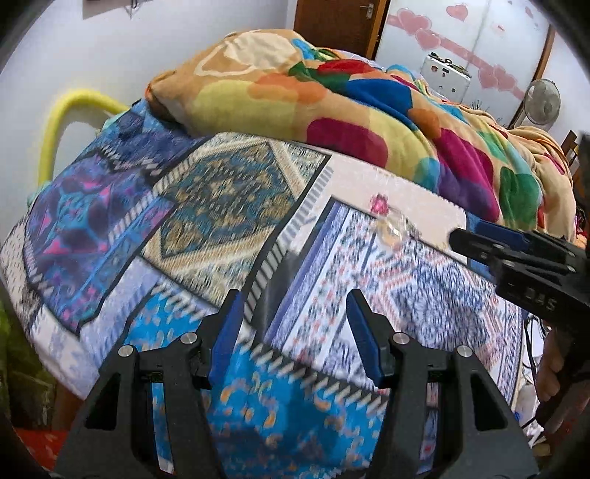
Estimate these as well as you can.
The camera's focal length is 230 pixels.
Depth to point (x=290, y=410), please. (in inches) I'd estimate 5.3 in.
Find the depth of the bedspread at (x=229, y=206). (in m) Approximately 0.238 m.
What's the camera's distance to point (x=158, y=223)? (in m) Its depth is about 0.218 m.
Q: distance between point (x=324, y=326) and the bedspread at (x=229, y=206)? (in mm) Roughly 157 mm.
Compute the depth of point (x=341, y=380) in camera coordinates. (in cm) The camera is 15.1 cm from point (x=341, y=380).
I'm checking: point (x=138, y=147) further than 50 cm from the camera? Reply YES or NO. NO
